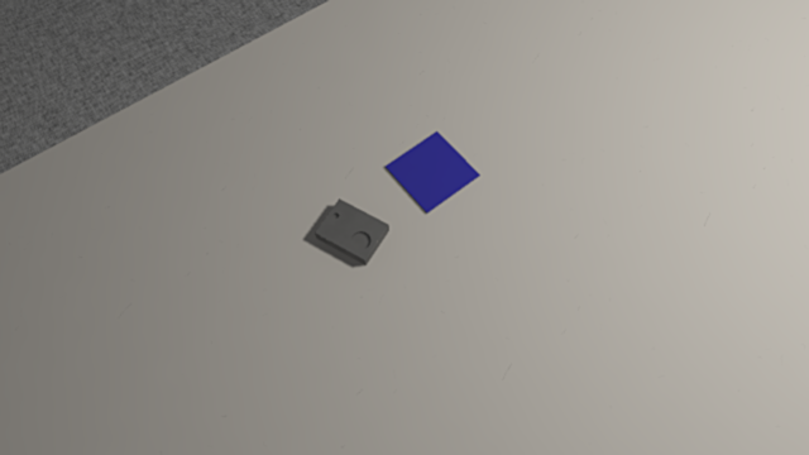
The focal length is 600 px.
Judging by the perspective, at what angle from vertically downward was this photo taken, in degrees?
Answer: 26
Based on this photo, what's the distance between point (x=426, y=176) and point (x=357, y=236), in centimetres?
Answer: 13.3
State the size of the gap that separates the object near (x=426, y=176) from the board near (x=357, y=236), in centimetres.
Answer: 5.4
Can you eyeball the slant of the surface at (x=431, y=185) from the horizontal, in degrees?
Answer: 0
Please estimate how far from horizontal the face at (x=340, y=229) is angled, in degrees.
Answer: 0
